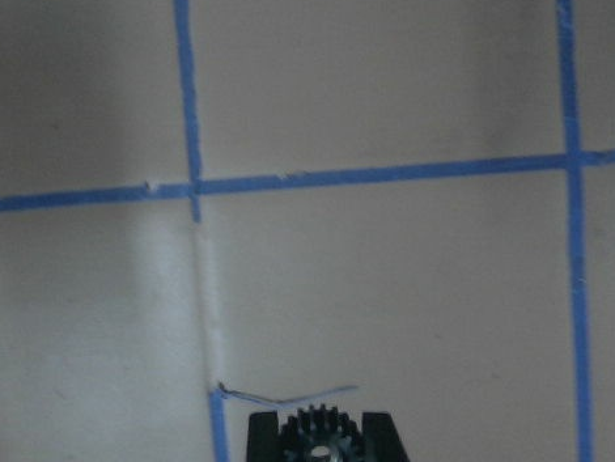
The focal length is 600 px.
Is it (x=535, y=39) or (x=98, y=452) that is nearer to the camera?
(x=535, y=39)

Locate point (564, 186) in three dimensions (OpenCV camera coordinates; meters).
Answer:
(0.160, -0.028, 0.384)

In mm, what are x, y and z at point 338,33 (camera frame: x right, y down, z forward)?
(19, -125, 382)

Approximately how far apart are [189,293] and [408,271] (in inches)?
5.68

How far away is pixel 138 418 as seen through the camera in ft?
1.33

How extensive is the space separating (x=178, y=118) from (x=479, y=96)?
0.19m

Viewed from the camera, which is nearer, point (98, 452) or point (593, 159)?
point (593, 159)

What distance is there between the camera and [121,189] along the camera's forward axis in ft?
1.29

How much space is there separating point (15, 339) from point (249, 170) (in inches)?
7.81

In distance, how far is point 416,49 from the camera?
381 millimetres

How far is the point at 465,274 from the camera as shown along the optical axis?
39.1cm

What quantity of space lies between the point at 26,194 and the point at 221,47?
0.16 m

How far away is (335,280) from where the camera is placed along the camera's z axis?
39.4cm

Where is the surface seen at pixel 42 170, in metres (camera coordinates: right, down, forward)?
(-0.177, -0.040, 0.396)

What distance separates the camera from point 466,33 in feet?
1.25

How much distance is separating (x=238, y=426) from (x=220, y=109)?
21.0 centimetres

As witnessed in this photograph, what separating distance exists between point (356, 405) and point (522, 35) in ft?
0.84

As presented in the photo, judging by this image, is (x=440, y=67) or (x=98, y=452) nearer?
(x=440, y=67)

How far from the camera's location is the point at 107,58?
38.9 cm

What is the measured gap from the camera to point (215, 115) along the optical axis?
389 mm

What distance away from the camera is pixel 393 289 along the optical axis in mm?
393
